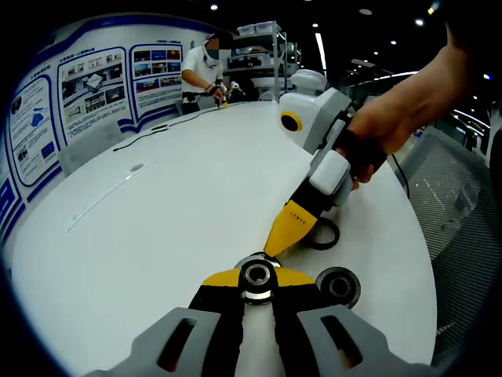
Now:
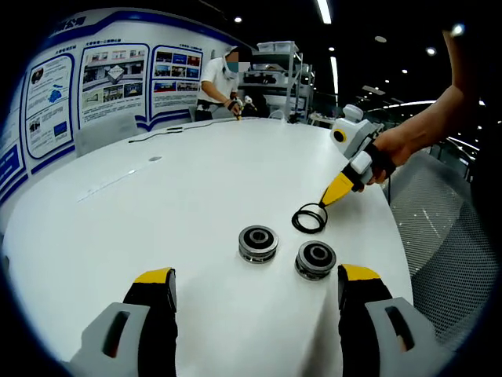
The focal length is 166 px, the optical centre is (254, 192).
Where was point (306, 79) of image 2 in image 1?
[292, 58]
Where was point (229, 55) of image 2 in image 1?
[208, 43]
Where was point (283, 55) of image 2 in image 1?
[265, 36]
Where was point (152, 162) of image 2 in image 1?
[137, 170]
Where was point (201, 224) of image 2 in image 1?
[188, 254]
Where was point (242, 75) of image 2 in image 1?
[226, 61]
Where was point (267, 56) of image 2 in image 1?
[248, 39]
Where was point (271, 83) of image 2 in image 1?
[257, 65]
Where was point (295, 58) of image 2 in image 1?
[278, 38]
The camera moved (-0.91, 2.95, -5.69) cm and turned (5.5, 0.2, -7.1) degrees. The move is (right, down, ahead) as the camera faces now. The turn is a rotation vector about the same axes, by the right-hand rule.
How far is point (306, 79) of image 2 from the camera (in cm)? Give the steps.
In image 1: (292, 58)
Lens distortion: too large to triangulate
Estimated depth ≈ 281.4 cm
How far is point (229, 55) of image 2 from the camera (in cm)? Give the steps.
In image 1: (208, 43)
Lens distortion: too large to triangulate
Estimated depth ≈ 114.0 cm
